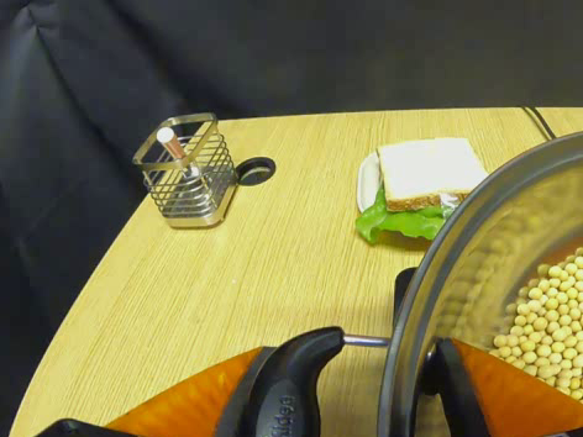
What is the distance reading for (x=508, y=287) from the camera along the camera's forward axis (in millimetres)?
171

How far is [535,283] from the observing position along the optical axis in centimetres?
17.7

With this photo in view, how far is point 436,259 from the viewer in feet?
0.426

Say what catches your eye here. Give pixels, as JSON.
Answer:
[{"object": "black side handle", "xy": [287, 427]}, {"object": "wire holder", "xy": [188, 170]}]

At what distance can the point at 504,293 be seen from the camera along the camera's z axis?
17.0 cm

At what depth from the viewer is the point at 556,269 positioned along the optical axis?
0.578 feet
